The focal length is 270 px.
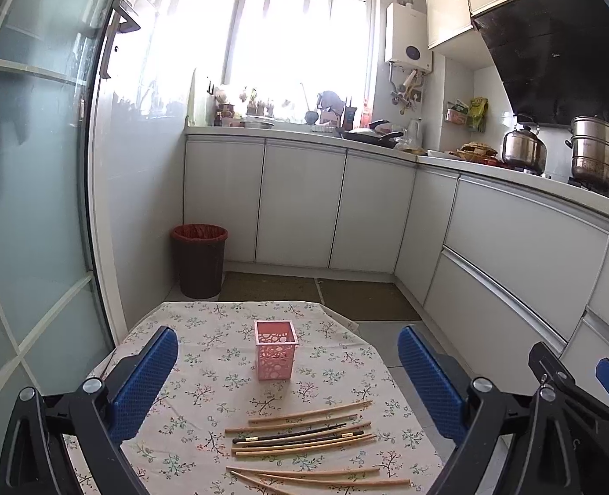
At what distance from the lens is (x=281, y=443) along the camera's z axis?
14.07 inches

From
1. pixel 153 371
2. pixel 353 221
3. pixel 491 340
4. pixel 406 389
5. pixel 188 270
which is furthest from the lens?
pixel 353 221

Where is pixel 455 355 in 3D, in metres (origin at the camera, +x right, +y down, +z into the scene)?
(0.617, 0.428, 0.912)

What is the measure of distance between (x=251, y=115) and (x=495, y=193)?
1.572 meters

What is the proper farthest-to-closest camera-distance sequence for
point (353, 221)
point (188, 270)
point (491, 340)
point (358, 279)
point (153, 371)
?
point (358, 279) > point (353, 221) > point (188, 270) > point (491, 340) > point (153, 371)

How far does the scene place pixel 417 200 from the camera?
1.356 m

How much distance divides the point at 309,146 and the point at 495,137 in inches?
47.72

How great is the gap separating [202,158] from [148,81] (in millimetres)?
569

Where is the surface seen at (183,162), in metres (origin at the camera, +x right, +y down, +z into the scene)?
(-0.601, -0.430, 1.218)

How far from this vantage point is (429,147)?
1655mm

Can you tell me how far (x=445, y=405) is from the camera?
6.9 cm

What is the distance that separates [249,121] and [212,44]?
582 millimetres

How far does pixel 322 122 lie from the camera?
172.8 centimetres

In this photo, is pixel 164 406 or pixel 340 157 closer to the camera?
pixel 164 406

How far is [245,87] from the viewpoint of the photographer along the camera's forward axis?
1655mm

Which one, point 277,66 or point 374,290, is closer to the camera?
point 374,290

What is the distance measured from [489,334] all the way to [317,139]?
3.690 feet

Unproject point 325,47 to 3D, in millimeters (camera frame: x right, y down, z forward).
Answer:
(181, -1529, 1654)

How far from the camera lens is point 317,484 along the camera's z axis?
290 mm

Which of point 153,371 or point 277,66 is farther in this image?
point 277,66

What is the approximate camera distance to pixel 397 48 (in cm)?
144.2

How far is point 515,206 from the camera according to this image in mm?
678

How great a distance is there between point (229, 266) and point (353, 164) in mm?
861
